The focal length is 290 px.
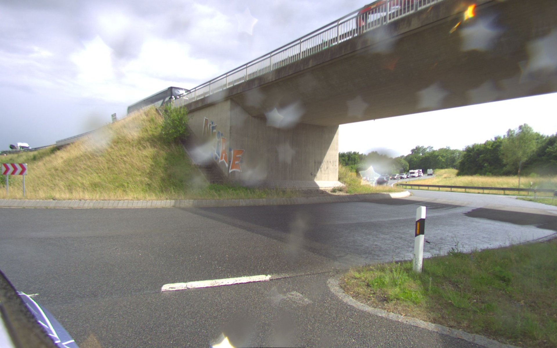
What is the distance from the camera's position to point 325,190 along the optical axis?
22.2 metres

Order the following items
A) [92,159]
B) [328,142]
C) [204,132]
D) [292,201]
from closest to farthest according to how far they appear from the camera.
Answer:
[292,201], [92,159], [204,132], [328,142]

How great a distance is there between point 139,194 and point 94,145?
9301mm

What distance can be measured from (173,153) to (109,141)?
4.73m

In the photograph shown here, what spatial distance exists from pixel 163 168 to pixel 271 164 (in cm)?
730

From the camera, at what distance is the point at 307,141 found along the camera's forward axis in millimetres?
23069

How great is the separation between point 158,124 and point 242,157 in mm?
7058

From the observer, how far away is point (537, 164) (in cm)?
5646

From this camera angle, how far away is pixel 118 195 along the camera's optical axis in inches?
485

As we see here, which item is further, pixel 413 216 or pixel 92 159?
pixel 92 159

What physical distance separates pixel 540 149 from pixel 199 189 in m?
73.5

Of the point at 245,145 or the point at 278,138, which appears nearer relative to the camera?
the point at 245,145

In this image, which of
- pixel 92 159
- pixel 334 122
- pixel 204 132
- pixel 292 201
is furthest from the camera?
pixel 334 122

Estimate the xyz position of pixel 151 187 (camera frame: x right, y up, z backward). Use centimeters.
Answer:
(-652, -75, -1540)

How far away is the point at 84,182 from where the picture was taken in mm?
15458

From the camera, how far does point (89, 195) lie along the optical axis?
39.5 feet

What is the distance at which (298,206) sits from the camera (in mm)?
12618

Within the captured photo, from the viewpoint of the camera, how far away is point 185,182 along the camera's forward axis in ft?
53.6

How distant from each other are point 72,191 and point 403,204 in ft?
49.5

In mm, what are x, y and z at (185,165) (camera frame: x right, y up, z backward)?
(-5445, 442, -17850)

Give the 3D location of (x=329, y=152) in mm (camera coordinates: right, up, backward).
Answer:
(4793, 1749, -24851)

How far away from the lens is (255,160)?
19706 mm

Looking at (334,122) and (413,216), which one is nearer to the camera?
(413,216)
